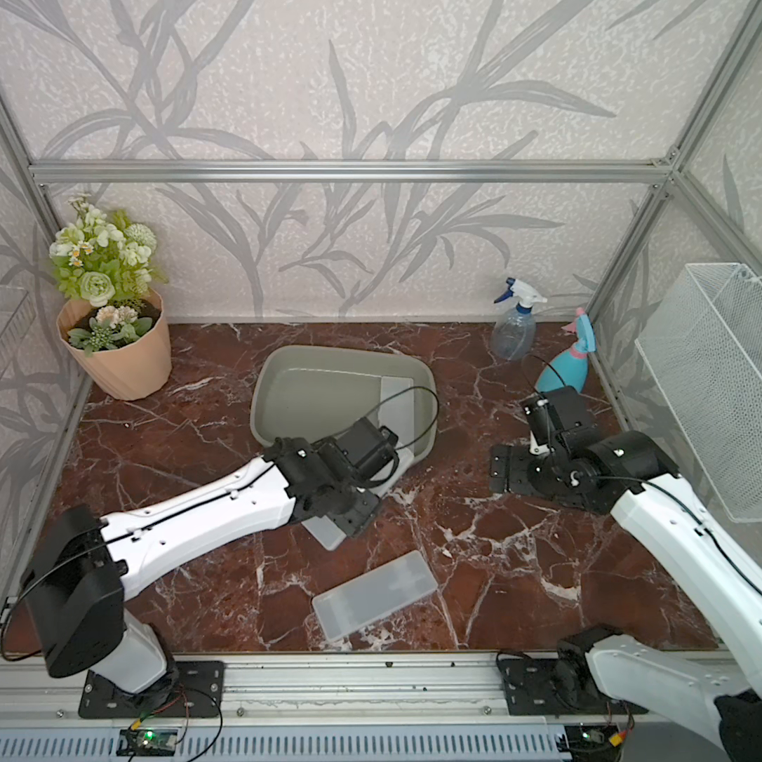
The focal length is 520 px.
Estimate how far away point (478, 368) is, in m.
1.151
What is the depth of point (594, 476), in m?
0.528
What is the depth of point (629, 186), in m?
1.013
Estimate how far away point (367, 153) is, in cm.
96.4
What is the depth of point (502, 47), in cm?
83.1
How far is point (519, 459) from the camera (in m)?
0.707
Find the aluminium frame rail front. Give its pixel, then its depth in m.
(262, 693), 0.758 m
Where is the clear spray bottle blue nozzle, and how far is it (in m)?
(513, 334), 1.167 m
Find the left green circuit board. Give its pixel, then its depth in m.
(130, 742), 0.713 m
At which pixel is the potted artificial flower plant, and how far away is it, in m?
(118, 328), 0.958 m
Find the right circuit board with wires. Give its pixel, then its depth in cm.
(596, 750), 72.5 cm
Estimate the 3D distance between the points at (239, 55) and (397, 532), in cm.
84.3
